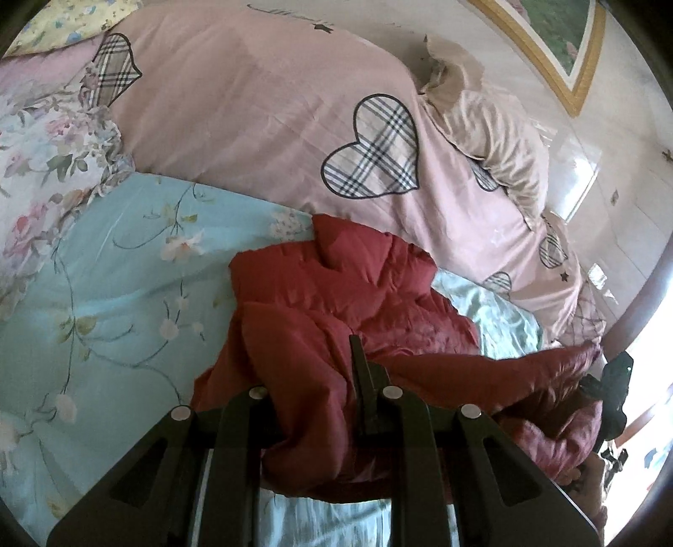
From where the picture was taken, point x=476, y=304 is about 59.4 cm away.
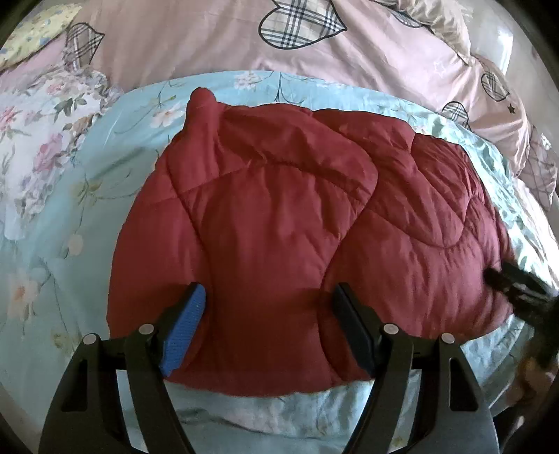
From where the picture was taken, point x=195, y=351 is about 10.3 cm away.
